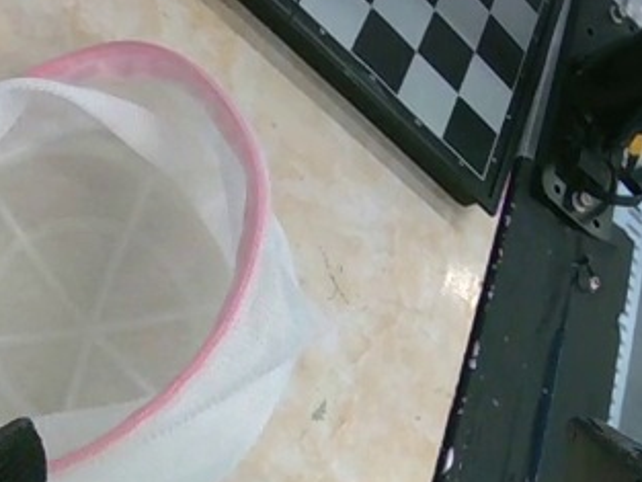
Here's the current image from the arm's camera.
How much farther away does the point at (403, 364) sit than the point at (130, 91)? 12.4 centimeters.
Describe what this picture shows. An open white mesh bag or basket with a pink rim sits on a beige marbled surface near a black-and-white checkered board, with dark equipment along the right side.
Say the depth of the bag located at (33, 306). 34.4 centimeters.
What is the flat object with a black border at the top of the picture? A checkered game board
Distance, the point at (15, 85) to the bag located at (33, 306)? 9.6 centimeters.
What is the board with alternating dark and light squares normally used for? Playing chess or checkers
